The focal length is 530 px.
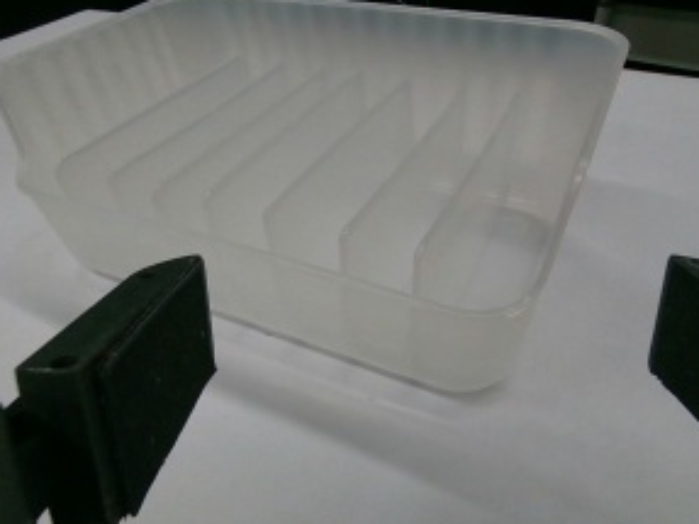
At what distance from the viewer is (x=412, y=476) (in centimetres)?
17.2

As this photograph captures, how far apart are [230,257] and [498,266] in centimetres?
12.0

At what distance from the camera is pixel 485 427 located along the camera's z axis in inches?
7.16

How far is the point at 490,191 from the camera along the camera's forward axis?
0.231 metres

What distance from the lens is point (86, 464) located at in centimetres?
6.5

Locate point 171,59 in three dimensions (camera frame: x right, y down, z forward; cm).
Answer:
(-9.7, -11.1, 29.7)

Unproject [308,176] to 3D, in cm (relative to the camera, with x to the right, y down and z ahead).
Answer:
(-1.5, -3.1, 19.4)

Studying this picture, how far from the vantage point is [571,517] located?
0.157m

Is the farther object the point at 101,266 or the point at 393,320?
the point at 101,266

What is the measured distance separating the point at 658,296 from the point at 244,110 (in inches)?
8.18

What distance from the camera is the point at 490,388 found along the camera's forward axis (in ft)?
0.634

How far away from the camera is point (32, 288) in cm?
25.9

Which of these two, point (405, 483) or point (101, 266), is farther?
point (101, 266)

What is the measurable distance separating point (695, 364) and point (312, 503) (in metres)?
0.124

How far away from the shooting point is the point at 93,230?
22.7 centimetres

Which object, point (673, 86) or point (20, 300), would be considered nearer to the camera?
point (20, 300)

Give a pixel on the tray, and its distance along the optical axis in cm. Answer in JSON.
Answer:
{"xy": [320, 162], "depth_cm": 19.9}

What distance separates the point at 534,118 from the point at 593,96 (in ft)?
0.093
